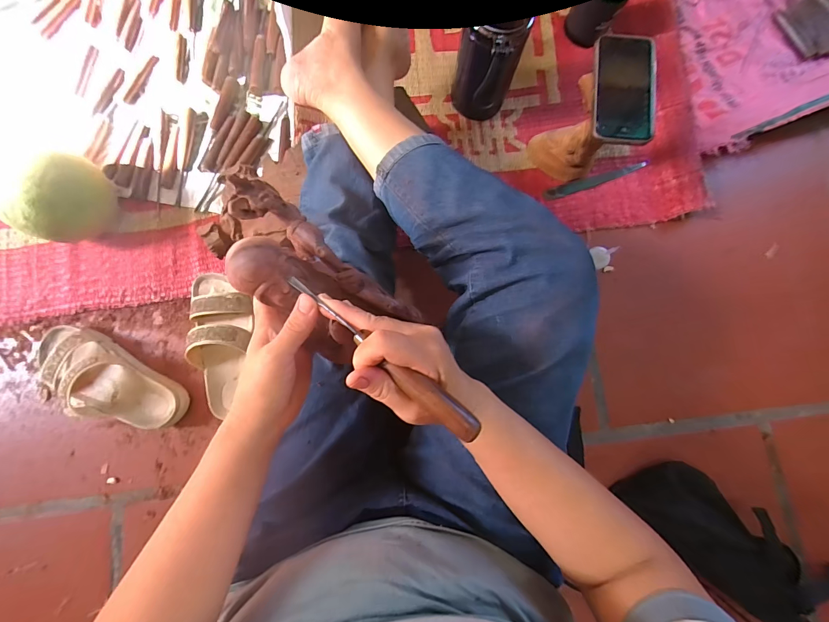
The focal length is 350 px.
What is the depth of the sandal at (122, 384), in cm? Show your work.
Opposite edges: (43, 336), (174, 424)
Real size across the line of sight ≈ 23.3 cm
Size in the image = √((174 − 43)² + (424 − 336)²) = 158 px
Depth = focal length × real size / size in the image = 350 × 23.3 / 158 = 51.6 cm
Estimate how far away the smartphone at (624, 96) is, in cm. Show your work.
Opposite edges: (626, 35), (623, 144)
Real size across the line of sight ≈ 14.1 cm
Size in the image = √((626 − 623)² + (144 − 35)²) = 109 px
Depth = focal length × real size / size in the image = 350 × 14.1 / 109 = 45.3 cm
